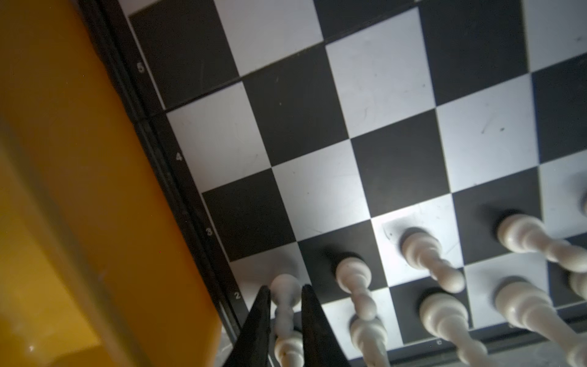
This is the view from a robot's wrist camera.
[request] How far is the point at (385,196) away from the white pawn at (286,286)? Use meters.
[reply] Roughly 0.060 m
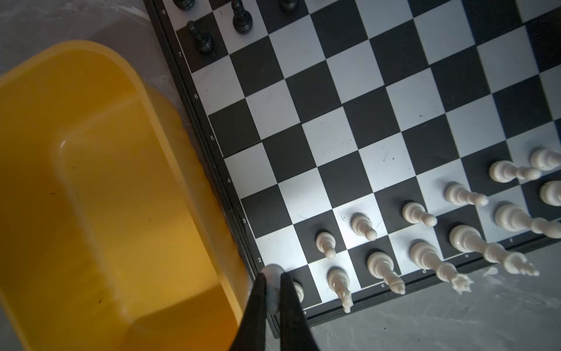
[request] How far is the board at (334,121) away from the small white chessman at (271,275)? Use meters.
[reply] Roughly 0.119 m
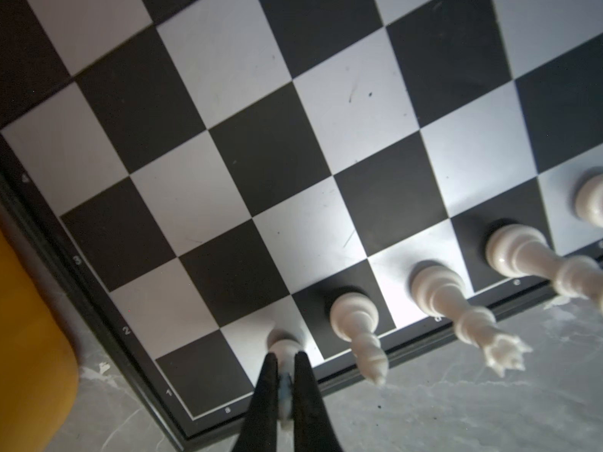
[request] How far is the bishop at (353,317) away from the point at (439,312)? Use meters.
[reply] Roughly 0.033 m
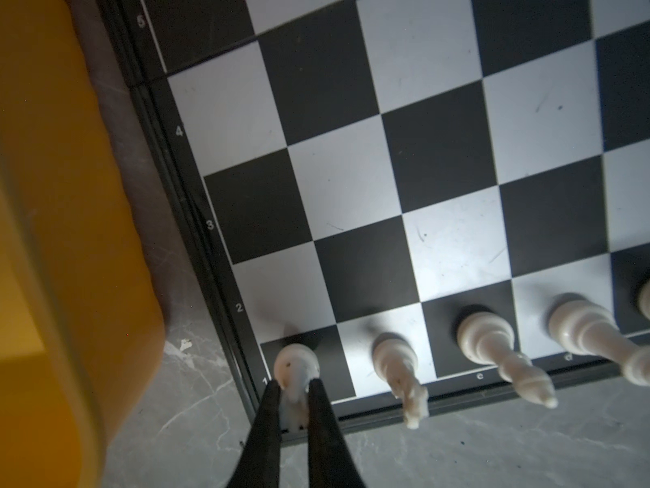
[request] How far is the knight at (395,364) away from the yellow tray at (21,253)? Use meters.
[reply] Roughly 0.121 m
